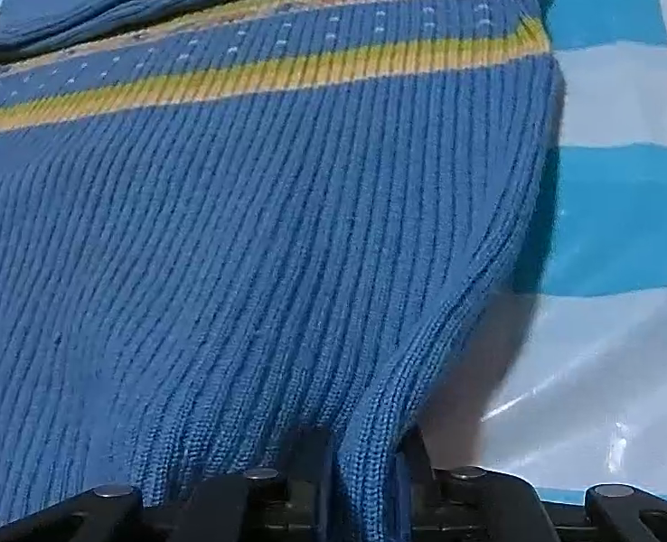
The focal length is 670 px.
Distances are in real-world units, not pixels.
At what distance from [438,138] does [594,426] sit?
0.358 ft

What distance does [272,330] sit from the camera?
0.180 metres

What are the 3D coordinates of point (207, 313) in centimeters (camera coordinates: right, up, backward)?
(-3.6, -1.2, -18.9)

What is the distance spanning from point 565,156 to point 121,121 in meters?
0.178

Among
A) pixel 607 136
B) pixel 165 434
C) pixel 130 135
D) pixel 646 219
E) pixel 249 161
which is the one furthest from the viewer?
pixel 130 135

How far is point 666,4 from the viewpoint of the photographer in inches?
9.82

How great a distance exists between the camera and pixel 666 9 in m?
0.247

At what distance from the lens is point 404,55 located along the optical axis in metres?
0.251

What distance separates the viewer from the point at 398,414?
13.4 cm

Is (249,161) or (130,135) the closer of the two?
(249,161)

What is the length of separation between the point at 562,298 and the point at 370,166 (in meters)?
0.078

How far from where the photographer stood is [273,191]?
220 millimetres

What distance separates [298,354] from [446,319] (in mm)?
42

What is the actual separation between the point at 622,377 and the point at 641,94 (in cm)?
11.0

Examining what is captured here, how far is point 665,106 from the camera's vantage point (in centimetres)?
21.1

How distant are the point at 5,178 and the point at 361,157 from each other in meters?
0.156

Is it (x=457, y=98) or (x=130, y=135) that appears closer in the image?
(x=457, y=98)

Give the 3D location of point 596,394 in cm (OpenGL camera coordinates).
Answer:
(6.8, -3.2, -16.5)

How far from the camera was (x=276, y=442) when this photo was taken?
6.29 inches

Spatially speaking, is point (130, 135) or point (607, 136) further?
point (130, 135)

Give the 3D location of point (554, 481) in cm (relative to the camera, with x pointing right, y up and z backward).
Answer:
(5.5, -5.3, -15.7)

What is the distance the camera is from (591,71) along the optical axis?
231 millimetres

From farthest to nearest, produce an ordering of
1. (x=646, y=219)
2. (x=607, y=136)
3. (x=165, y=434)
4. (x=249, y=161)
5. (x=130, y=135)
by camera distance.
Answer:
(x=130, y=135)
(x=249, y=161)
(x=607, y=136)
(x=646, y=219)
(x=165, y=434)
